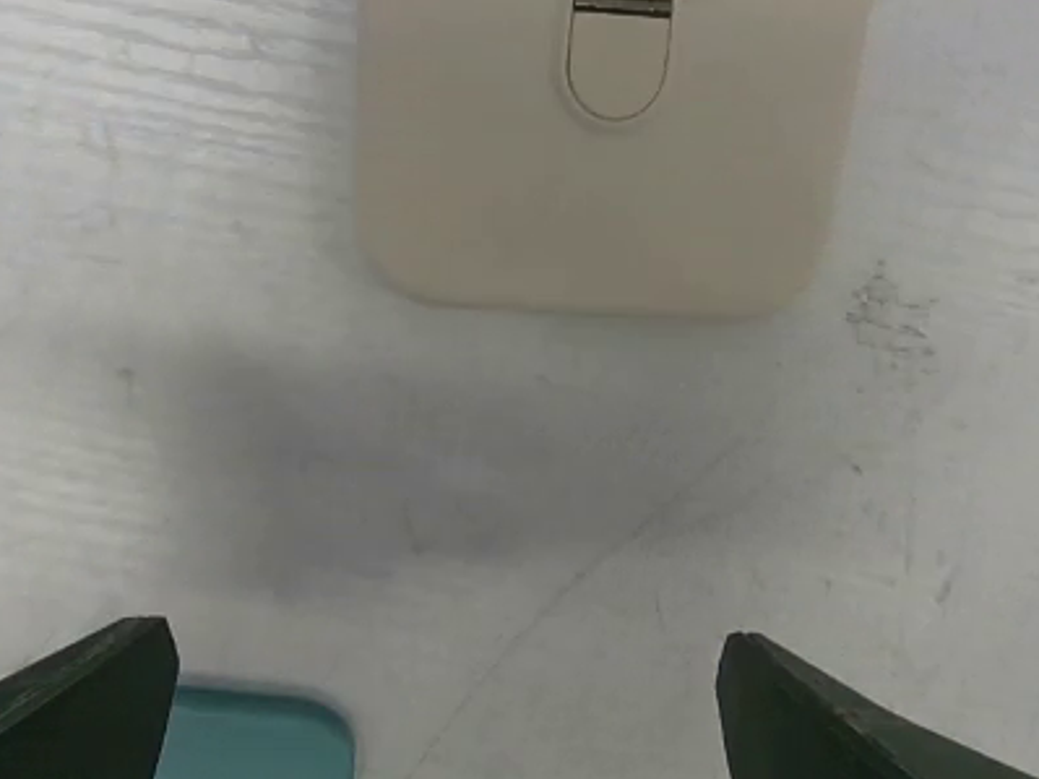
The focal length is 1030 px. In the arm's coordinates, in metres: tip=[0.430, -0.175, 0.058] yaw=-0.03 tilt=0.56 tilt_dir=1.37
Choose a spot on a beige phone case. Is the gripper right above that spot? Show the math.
Beige phone case: at (613, 76)
Spot straight below the gripper: (430, 551)
Error right in the image: about 0.029 m
Error up in the image: about 0.079 m
Image right, in the arm's axes = (cos(yaw), sin(yaw)) = (cos(-0.03), sin(-0.03)) = (1.000, -0.030)
Image up, in the arm's axes = (-sin(yaw), cos(yaw)) = (0.030, 1.000)
Move = error right * image right + error up * image up = 0.029 * (1.000, -0.030) + 0.079 * (0.030, 1.000) = (0.031, 0.078) m
Target = tip + move = (0.430, -0.175) + (0.031, 0.078) = (0.461, -0.097) m
Distance to move = sqrt(0.031^2 + 0.078^2) = 0.084 m
Lined up (within 0.02 m)? 0.084 >= 0.02, so no
